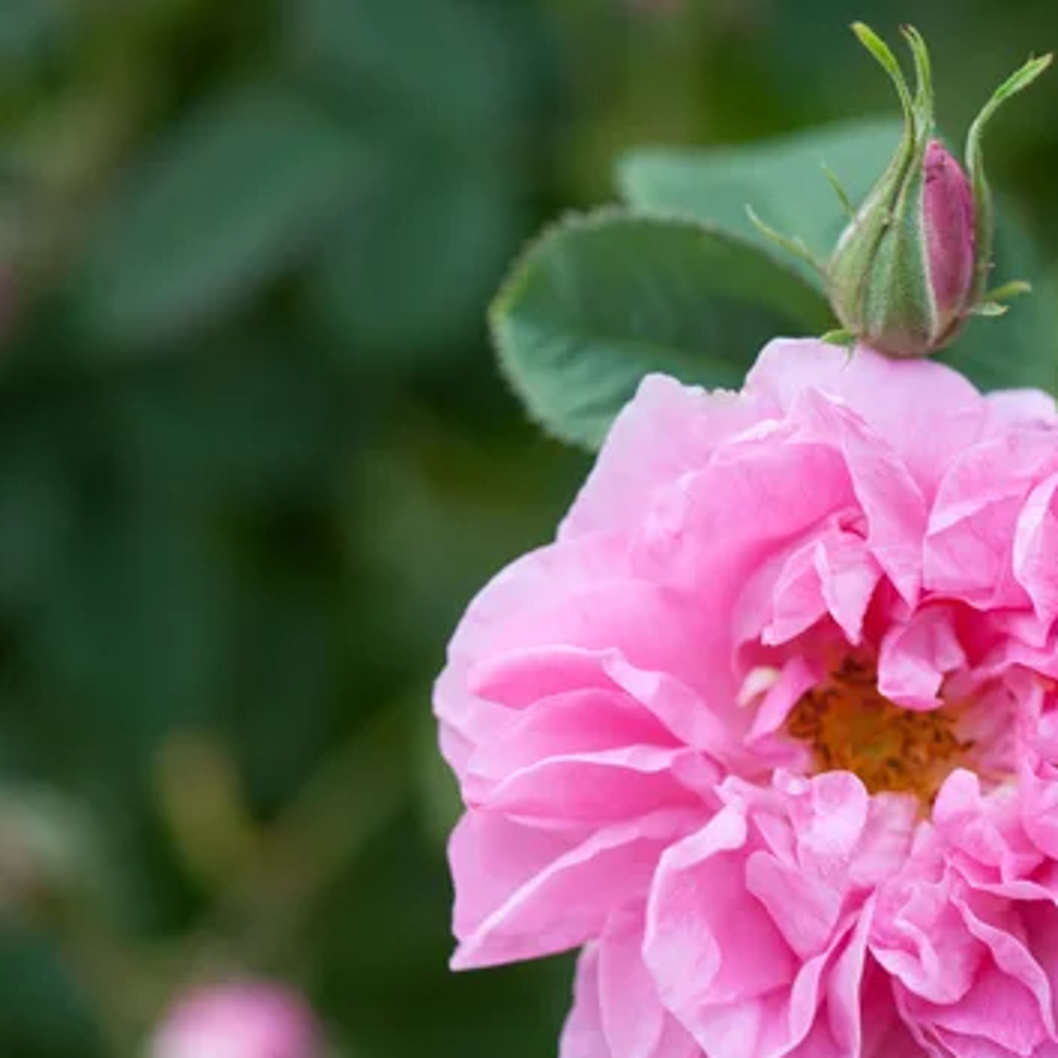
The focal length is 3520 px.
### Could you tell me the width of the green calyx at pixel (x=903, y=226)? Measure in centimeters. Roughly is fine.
Maybe 1 cm.

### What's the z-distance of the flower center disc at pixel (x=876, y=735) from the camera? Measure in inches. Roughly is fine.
The flower center disc at pixel (x=876, y=735) sits about 11 in away.

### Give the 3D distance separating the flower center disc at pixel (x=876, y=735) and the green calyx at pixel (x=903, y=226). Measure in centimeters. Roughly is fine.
Close to 4 cm.

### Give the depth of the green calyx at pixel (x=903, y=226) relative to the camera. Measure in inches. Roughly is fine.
Around 11 in.

